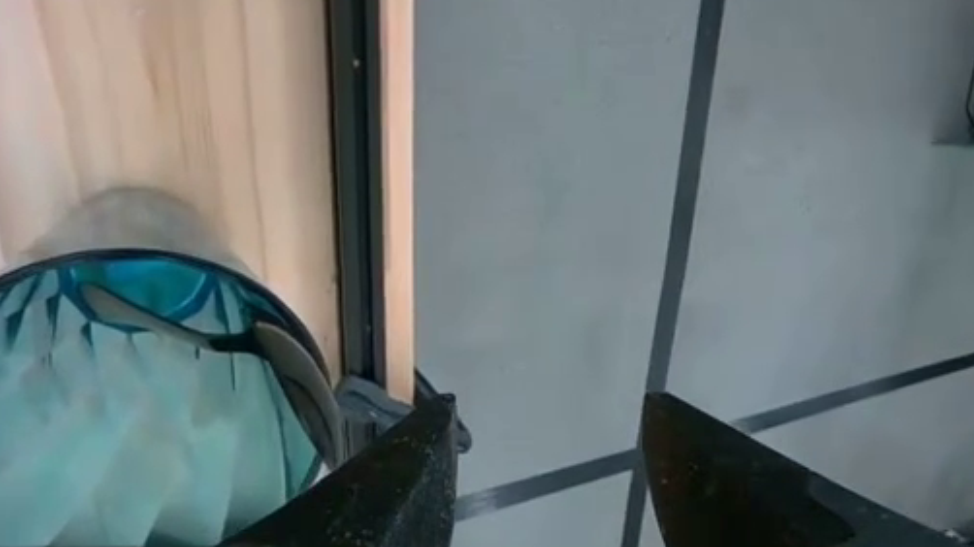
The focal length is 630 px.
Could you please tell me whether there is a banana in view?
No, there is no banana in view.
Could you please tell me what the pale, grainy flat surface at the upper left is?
It is a wooden board or tabletop.
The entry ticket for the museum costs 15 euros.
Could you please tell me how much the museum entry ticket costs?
The museum entry ticket costs 15 euros.
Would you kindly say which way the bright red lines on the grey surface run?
The lines are dark grey, not red.
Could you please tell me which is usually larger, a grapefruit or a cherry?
A grapefruit is usually larger than a cherry.
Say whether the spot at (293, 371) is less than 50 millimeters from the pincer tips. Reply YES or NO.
NO.
